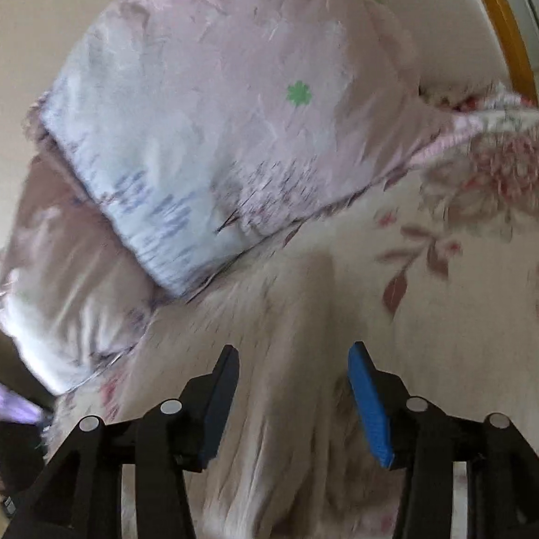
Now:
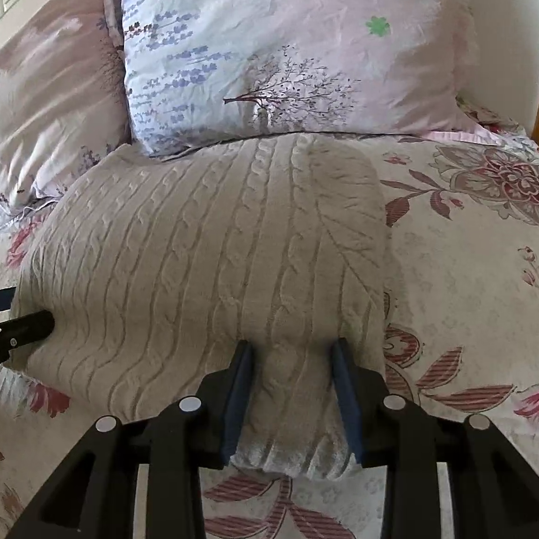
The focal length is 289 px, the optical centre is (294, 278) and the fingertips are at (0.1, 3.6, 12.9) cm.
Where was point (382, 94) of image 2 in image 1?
[343, 157]
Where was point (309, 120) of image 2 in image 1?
[295, 213]
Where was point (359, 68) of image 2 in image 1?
[308, 146]
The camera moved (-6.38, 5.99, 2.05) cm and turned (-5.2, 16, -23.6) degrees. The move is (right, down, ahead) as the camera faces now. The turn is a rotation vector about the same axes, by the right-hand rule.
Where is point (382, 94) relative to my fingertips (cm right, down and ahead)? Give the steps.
In image 1: (343, 157)
Lens distortion: too large to triangulate
Depth by eye ≈ 23.9 cm
Right of the camera ≈ 9.0 cm
Down from the camera ≈ -18.7 cm
From the fingertips = (right, down, depth) - fingertips = (9.0, -18.7, 23.9) - (0.1, 3.6, 12.9) = (8.9, -22.3, 11.0) cm
Between the fingers? no
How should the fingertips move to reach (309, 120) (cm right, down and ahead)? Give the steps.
In image 1: (295, 213)
Lens distortion: large, but it has little effect on this depth
Without the rotation = (295, 213) rotated by (5.2, -16, 23.6) degrees = (247, 173)
Disparity in x = 247 - 309 = -62 px
Pixels from centre = 247 - 294 = -47 px
Depth = (focal length × move right - pixels from centre × move ahead) / disparity = (289 × (-6.38) - (-47) × 2.05) / (-62) = (-1843.82 - (-96.35)) / (-62) = -1747.47 / (-62) = 28.2 cm
Right of the camera ≈ 1.7 cm
Down from the camera ≈ -17.3 cm
From the fingertips = (right, down, depth) - fingertips = (1.7, -17.3, 28.2) - (0.1, 3.6, 12.9) = (1.6, -20.9, 15.3) cm
Between the fingers? no
